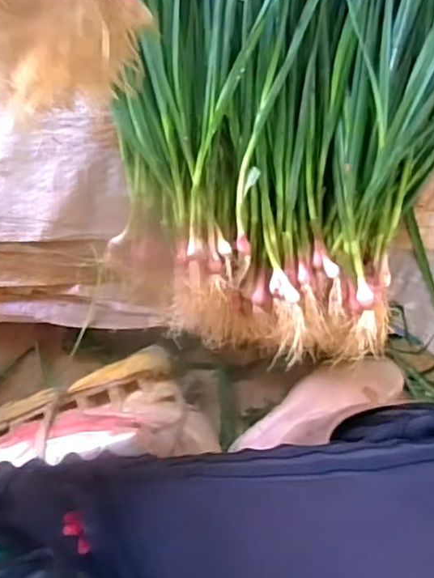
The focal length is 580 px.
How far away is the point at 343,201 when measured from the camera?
577 millimetres

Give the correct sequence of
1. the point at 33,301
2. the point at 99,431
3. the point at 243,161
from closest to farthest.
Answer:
the point at 99,431 < the point at 243,161 < the point at 33,301

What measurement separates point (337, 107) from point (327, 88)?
0.069 feet

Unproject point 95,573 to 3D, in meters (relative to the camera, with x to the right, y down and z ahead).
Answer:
(-0.069, 0.161, 0.338)

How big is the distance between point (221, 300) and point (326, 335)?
0.118 m

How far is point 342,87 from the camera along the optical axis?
1.871 ft

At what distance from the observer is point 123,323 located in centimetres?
65.2

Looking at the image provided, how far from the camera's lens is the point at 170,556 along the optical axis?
0.337 metres

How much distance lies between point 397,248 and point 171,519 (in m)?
0.454

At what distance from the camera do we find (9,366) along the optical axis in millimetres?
657

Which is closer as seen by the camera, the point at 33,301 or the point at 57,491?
the point at 57,491

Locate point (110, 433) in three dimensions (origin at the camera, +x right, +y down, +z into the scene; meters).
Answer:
(-0.093, 0.125, 0.512)

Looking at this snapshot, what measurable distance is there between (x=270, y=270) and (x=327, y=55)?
226 millimetres

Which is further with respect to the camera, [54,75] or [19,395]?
[19,395]

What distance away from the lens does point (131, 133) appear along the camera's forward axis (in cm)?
58.5

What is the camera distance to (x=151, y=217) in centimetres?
61.8

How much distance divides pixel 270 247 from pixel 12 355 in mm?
317

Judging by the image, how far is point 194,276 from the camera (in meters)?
0.575

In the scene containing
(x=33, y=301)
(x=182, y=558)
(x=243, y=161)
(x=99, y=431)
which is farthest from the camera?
(x=33, y=301)

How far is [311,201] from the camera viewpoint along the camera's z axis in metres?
0.595

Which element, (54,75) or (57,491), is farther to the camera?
(57,491)

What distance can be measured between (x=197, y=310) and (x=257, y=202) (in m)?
0.126

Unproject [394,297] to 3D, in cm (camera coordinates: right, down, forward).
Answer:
(21.4, 0.9, 69.4)
